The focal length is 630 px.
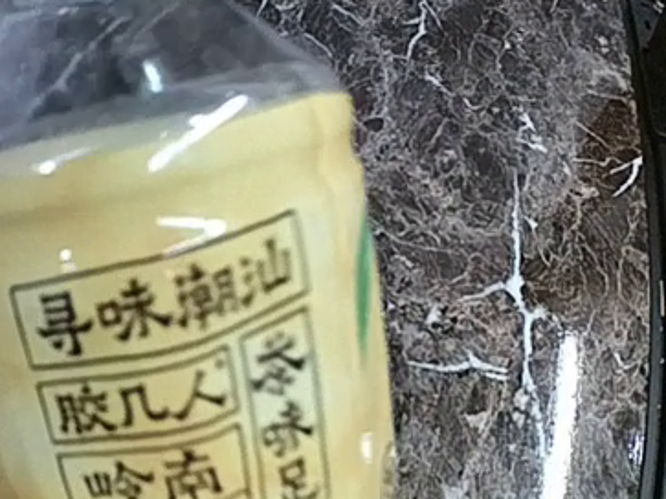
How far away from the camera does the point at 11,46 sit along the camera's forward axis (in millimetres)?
59

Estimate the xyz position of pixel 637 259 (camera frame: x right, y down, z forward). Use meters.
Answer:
(0.244, 0.008, 0.464)

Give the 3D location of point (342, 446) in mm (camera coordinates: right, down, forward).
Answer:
(2, 23, 71)

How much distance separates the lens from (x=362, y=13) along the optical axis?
59.8cm

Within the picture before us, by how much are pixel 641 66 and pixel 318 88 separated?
2.017ft

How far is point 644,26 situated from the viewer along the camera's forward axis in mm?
591

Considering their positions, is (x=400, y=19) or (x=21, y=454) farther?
(x=400, y=19)

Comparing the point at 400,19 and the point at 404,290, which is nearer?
the point at 404,290

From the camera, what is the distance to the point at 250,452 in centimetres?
6.3

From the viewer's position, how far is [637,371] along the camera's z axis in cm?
41.8

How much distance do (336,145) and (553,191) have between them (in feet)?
1.522

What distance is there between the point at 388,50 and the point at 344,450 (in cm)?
54.4

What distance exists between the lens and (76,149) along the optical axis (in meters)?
0.051

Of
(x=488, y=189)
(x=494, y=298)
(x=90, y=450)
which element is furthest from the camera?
(x=488, y=189)

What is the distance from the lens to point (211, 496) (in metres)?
0.061

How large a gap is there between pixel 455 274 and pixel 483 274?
21 millimetres

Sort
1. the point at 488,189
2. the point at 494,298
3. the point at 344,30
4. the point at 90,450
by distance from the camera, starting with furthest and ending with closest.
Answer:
1. the point at 344,30
2. the point at 488,189
3. the point at 494,298
4. the point at 90,450

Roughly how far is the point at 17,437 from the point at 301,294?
33mm

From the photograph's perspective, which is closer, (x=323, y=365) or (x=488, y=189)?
(x=323, y=365)

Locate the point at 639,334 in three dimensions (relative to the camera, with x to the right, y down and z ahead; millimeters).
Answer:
(231, 62, 432)

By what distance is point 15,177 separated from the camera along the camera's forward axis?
0.050 meters

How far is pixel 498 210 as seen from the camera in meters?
0.484
